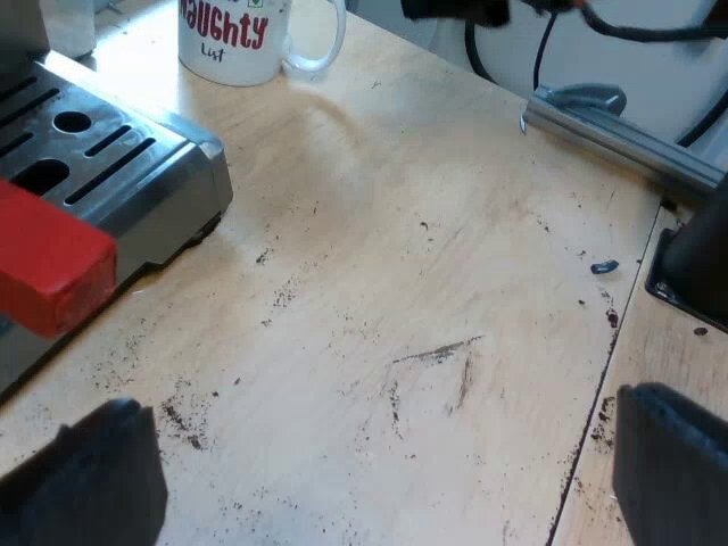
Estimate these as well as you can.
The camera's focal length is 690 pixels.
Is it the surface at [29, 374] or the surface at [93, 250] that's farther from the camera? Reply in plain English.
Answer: I think the surface at [29, 374].
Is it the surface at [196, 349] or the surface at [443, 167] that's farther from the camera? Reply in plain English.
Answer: I think the surface at [443, 167].
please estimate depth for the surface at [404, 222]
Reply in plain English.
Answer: It's about 47 cm away.
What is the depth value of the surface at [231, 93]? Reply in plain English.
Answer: Maybe 51 cm.
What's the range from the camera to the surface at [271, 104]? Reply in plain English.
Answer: Roughly 52 cm.
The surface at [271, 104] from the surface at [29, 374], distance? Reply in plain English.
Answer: Somewhere around 27 cm.
